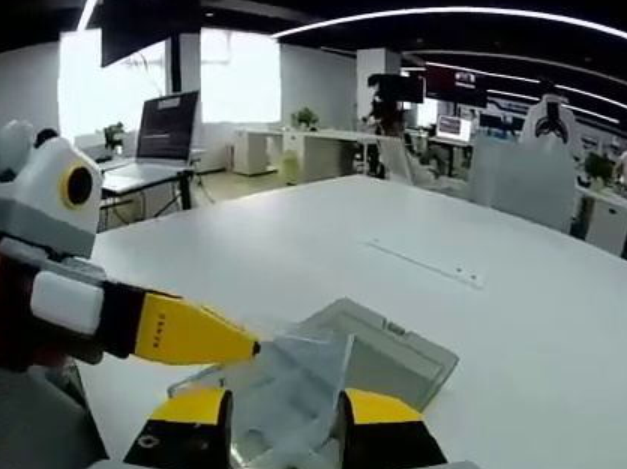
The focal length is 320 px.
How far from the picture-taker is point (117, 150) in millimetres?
2356

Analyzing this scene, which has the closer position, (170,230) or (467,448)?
(467,448)

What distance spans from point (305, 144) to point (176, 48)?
342.2cm

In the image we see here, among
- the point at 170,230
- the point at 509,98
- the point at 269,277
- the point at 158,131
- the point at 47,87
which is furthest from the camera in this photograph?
the point at 509,98

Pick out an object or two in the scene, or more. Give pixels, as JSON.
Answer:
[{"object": "clear dual guide fixture", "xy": [306, 388]}, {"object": "white worktop", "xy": [549, 336]}]

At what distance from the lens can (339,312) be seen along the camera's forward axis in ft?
1.219

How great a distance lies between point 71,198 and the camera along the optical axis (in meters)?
0.137

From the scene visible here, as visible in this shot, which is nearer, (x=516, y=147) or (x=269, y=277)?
(x=269, y=277)

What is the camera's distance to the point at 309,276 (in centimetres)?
53.0

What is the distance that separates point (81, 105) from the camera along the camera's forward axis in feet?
9.947

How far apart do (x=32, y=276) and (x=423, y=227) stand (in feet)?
2.663

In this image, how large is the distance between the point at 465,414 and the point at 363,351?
135 millimetres

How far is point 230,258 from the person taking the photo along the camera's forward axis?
1.919 ft

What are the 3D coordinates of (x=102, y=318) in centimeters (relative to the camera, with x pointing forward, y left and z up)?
(9.9, 8.0, -3.2)

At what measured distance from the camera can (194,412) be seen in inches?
3.08

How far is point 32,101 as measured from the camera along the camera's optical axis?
2529mm

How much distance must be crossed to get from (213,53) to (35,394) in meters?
5.319

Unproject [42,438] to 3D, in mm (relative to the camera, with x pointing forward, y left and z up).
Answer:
(147, 221, -170)
